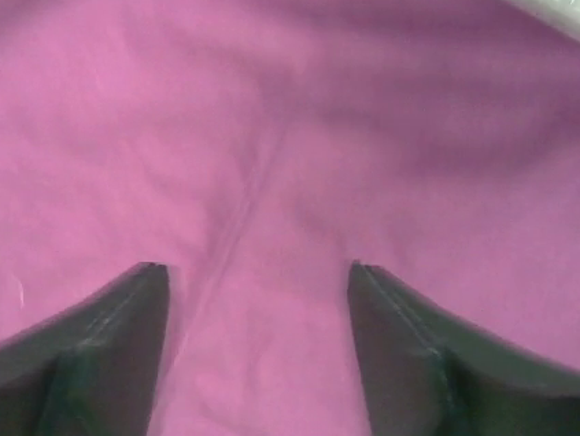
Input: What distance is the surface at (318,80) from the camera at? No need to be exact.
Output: 21 centimeters
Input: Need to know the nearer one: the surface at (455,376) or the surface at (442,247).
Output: the surface at (455,376)
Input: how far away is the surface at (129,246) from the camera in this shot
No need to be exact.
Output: 26 centimeters
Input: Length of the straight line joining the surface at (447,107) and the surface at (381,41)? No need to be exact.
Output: 4 centimeters
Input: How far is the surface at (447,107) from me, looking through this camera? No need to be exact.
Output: 21 centimeters
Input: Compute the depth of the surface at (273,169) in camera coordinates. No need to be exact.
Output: 23 centimeters
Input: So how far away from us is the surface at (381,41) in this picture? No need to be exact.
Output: 20 centimeters
